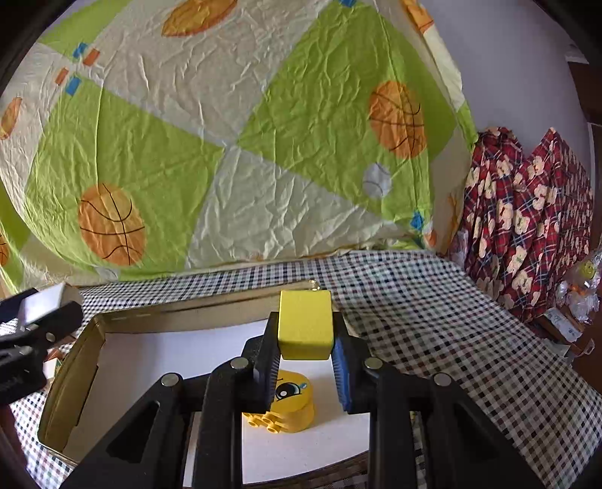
Query: From the camera, how far is the point at column 447, row 104, in centimeters? Use a full sentence.
Result: The camera is separated from the point at column 447, row 104 by 37.6 cm.
Query: How big is the depth gap between the point at column 168, row 87 and the plain yellow block near column 305, row 325, in centimeters? Use a full sentence.
Result: Relative to the plain yellow block near column 305, row 325, the point at column 168, row 87 is further back by 14.3 cm.
Query: Based on this photo, what's the distance between the face brick near column 286, row 403 and the point at column 168, row 87, in centimeters? Reply in plain English.
Result: Straight-line distance, the face brick near column 286, row 403 to the point at column 168, row 87: 43.8 cm.
Query: Estimate depth: the face brick near column 286, row 403. [centimeters] Use a full sentence.
Result: Looking through the camera, the face brick near column 286, row 403 is about 13.0 cm away.
